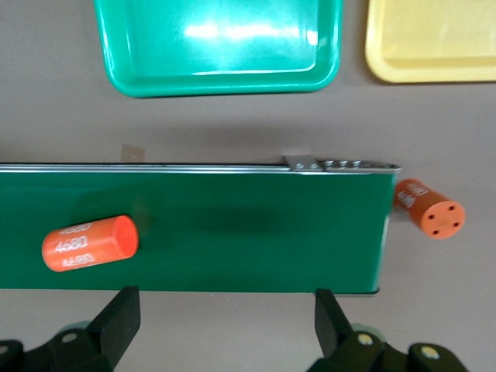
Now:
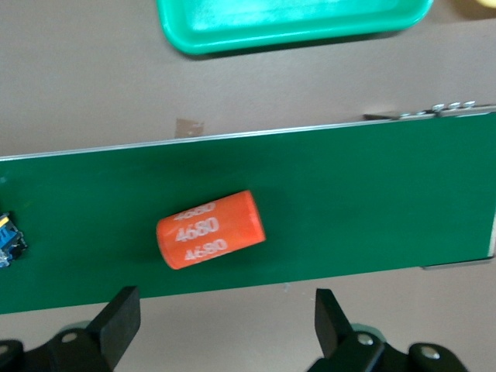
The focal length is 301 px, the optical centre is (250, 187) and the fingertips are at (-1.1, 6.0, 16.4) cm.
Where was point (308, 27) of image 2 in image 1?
[231, 83]
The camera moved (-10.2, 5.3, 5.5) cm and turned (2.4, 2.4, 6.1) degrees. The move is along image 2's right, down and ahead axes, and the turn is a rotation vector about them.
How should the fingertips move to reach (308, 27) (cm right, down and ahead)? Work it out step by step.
In image 1: (231, 83)
Lens distortion: small
Corrected for the turn = (231, 83) rotated by (-2.4, -2.4, -6.1) degrees = (208, 100)
Shift in x = 208 - 308 = -100 px
Pixels from centre = 208 - 250 = -42 px
Depth = (focal length * move right - pixels from centre * move ahead) / shift = (301 * (-10.2) - (-42) * 5.5) / (-100) = (-3070.2 - (-231)) / (-100) = -2839.2 / (-100) = 28.4 cm
Right of the camera: about 5.6 cm
Down from the camera: about -15.2 cm
Offset = (right, down, depth) - fingertips = (5.6, -15.2, 28.4) - (-1.1, 6.0, 16.4) = (6.7, -21.2, 12.0) cm
Would closing now pinch that exact spot? no
